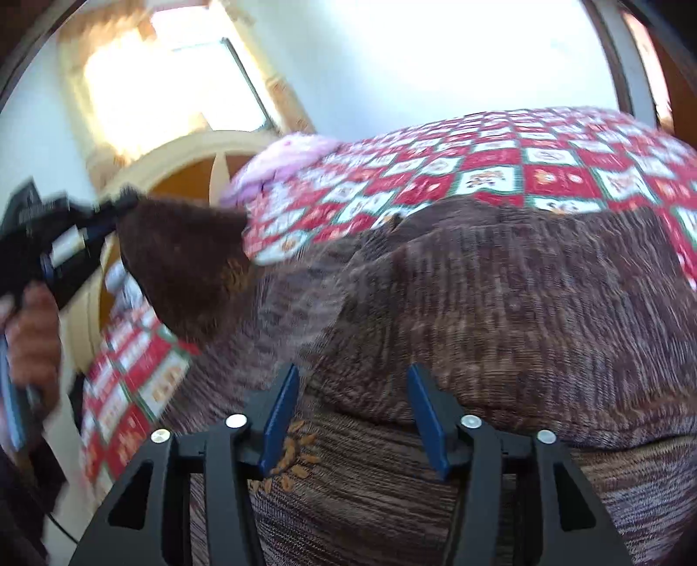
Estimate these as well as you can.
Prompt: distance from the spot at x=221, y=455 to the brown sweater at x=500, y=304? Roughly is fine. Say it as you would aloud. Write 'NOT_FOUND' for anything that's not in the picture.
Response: Thirteen centimetres

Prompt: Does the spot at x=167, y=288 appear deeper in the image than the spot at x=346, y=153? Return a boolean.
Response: False

